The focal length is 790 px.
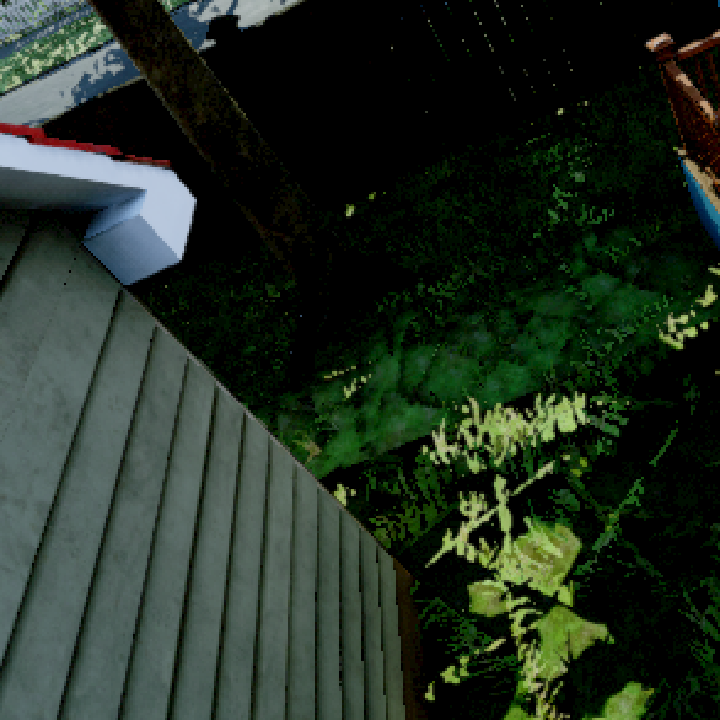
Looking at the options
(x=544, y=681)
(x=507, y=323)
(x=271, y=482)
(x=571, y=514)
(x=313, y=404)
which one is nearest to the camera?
(x=271, y=482)

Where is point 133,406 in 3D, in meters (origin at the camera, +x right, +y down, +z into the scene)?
(-0.90, 0.15, 3.57)

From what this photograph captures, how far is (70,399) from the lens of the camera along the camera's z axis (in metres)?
3.25

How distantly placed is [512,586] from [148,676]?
277 cm

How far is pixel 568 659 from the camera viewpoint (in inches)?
199

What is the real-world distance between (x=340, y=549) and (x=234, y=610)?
48.0 inches

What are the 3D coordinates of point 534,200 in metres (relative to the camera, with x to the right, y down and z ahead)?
(1.78, -1.62, 7.62)

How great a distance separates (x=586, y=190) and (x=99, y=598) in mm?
5807

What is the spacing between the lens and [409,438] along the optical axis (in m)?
6.58

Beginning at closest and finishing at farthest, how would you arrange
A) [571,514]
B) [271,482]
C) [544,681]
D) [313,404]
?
[271,482] → [544,681] → [571,514] → [313,404]

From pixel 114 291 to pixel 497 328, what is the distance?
386 cm

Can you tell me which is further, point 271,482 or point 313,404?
point 313,404

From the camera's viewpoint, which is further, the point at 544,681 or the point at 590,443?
the point at 590,443

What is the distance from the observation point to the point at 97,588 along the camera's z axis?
10.1 feet

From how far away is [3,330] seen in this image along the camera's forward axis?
3.09 meters

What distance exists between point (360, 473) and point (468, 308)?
1.67 metres

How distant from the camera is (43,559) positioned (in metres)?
2.92

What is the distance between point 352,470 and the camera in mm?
6926

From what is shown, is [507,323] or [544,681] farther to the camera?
[507,323]

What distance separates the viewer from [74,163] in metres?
3.25

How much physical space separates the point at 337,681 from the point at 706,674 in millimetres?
2020

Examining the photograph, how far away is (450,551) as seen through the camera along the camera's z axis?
233 inches

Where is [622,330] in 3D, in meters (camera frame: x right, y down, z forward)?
(2.09, -0.24, 6.02)
